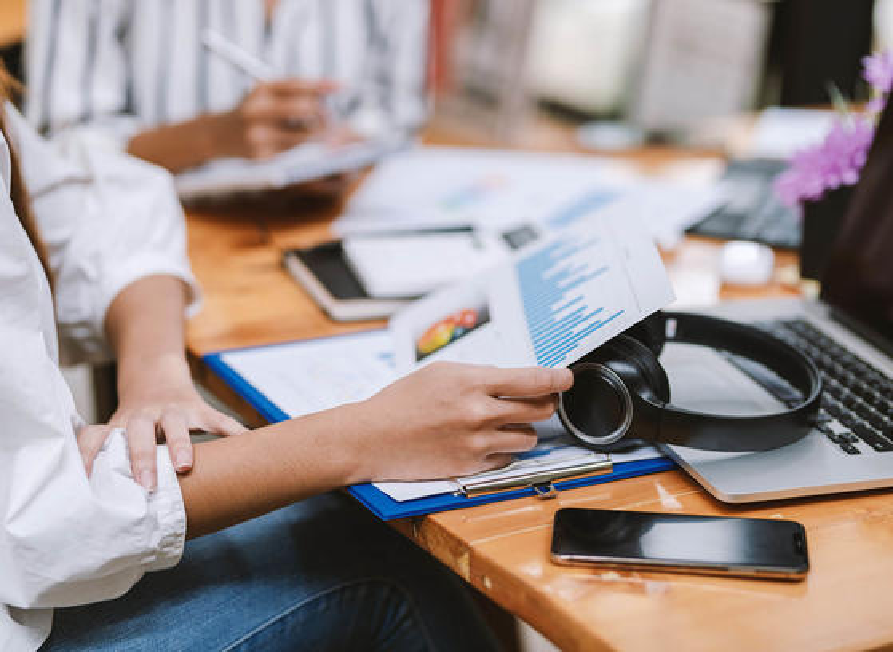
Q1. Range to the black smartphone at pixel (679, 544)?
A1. Depth: 70 cm.

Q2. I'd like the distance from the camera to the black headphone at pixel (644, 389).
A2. Depth: 76 cm.

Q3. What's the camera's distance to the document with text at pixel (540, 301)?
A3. I'd say 84 cm.

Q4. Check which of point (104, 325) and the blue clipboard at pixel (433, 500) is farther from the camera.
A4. That would be point (104, 325).

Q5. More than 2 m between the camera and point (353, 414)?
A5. No

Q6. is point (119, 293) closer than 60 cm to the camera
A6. No

